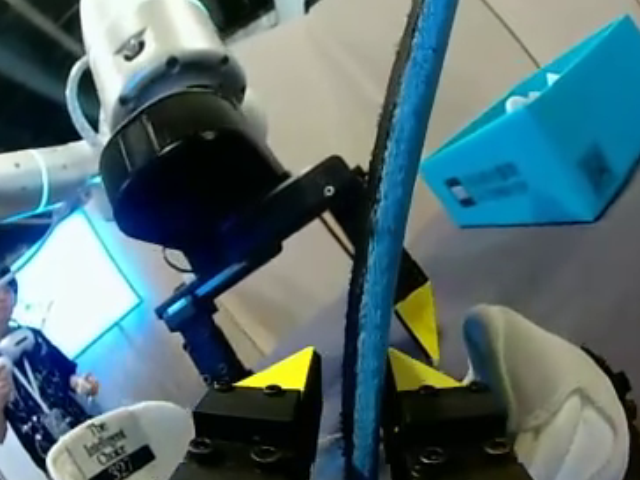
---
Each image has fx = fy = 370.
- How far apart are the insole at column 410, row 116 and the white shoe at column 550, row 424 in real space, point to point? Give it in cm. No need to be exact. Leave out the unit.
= 9
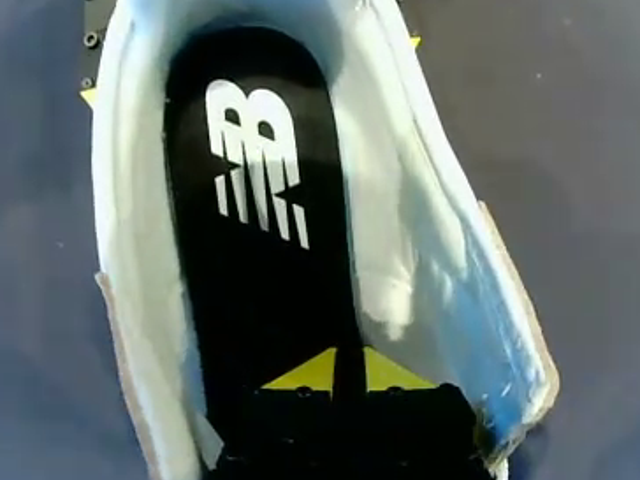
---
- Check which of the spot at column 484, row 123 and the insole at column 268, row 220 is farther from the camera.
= spot at column 484, row 123
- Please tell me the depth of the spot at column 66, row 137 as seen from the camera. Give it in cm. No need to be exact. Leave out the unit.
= 15
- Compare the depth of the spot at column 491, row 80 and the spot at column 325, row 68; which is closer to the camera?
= spot at column 325, row 68
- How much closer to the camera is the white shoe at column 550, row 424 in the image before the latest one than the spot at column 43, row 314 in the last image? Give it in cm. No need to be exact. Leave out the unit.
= 7
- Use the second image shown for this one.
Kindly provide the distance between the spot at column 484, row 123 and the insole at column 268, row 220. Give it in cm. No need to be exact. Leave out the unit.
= 12
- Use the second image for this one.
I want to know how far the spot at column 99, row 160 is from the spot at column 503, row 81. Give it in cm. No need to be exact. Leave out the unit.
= 19
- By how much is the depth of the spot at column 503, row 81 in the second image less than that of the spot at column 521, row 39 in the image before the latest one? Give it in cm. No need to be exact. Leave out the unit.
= 136
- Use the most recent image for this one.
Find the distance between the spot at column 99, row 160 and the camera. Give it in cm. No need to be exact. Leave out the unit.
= 7
